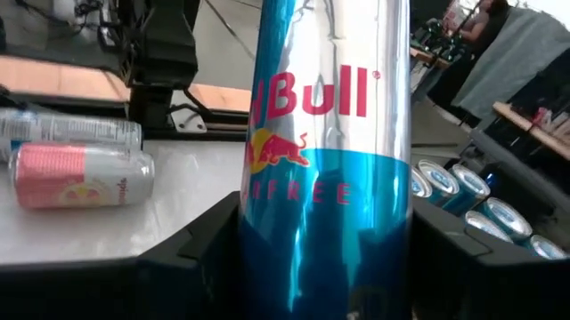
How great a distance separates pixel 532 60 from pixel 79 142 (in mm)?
3659

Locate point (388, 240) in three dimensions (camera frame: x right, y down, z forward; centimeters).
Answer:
(2.7, 2.1, 7.3)

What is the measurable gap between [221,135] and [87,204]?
0.239 meters

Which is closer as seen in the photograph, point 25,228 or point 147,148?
point 25,228

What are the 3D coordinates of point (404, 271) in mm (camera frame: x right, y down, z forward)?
(32, 30, 77)

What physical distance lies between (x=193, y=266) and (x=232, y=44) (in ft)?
9.799

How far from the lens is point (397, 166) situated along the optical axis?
0.077m

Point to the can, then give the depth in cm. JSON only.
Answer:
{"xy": [325, 160], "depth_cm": 7.3}

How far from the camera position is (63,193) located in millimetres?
274

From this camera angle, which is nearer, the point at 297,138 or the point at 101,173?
the point at 297,138

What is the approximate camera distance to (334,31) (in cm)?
8.0

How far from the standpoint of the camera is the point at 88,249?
291mm

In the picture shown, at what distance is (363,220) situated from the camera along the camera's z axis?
2.80 inches

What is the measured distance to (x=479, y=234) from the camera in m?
0.075

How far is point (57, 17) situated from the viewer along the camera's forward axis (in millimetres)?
1647

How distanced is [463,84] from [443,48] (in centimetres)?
46.9

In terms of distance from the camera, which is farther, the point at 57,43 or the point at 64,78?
the point at 57,43

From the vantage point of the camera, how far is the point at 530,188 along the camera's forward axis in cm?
191.1
